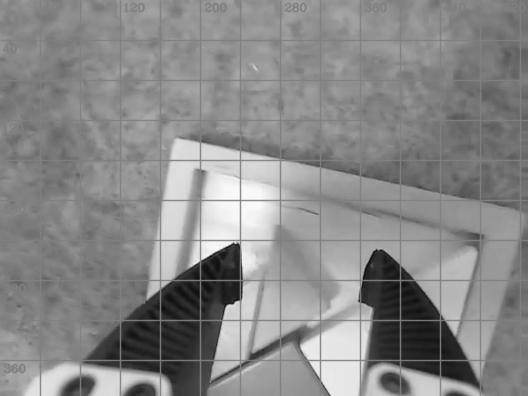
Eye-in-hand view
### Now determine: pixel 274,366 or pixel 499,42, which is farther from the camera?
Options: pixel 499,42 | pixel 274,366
pixel 274,366

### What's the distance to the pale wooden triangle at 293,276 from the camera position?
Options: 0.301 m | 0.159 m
0.159 m

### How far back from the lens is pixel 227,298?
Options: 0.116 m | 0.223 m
0.116 m

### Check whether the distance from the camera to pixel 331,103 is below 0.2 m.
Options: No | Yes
Yes

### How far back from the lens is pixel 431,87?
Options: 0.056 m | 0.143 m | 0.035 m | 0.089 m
0.143 m

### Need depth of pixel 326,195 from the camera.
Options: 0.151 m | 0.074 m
0.151 m

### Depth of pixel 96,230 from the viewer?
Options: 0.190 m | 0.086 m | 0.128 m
0.190 m

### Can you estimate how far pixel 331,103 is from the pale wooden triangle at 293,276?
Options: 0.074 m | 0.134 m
0.074 m

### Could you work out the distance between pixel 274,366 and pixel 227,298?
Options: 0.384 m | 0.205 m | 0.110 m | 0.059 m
0.059 m

